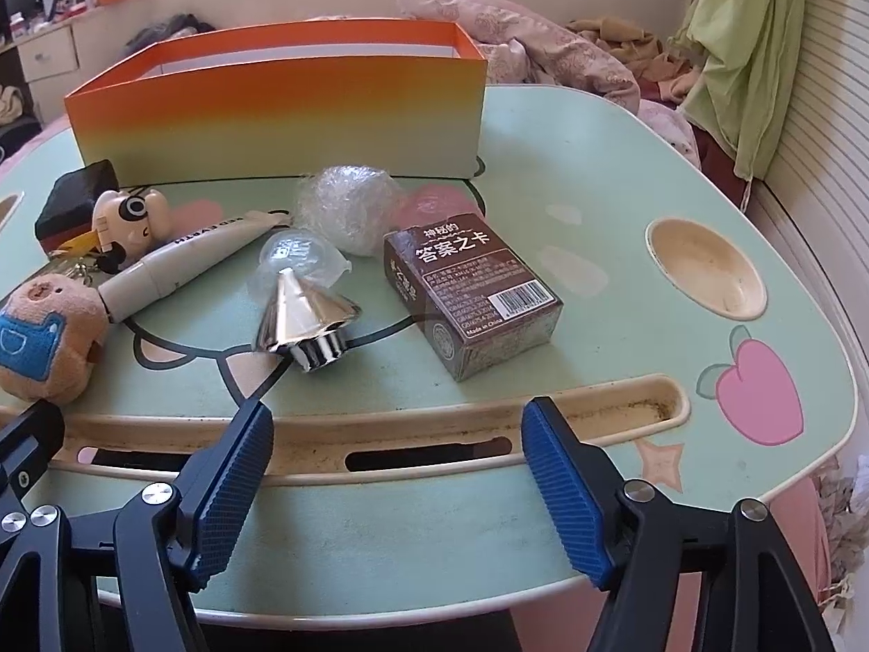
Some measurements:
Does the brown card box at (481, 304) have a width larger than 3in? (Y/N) N
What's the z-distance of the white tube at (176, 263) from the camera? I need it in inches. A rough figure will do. 6in
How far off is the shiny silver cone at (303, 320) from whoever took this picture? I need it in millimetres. 127mm
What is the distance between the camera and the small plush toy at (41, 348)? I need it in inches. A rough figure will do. 4in
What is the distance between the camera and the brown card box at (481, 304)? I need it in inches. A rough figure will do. 5in
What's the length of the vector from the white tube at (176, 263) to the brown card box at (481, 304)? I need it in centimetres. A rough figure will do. 12cm
